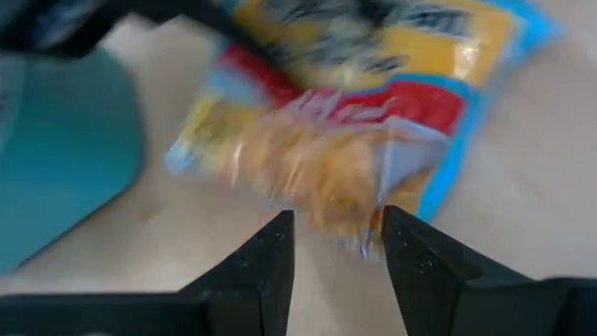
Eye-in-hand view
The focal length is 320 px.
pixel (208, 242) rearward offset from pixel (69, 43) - 0.04 m.
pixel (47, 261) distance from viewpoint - 0.23 m.
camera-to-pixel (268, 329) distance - 0.07 m.
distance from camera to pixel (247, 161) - 0.15 m.
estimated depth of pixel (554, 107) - 0.12 m.
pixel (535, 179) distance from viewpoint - 0.12 m.
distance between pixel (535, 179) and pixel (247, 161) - 0.12 m.
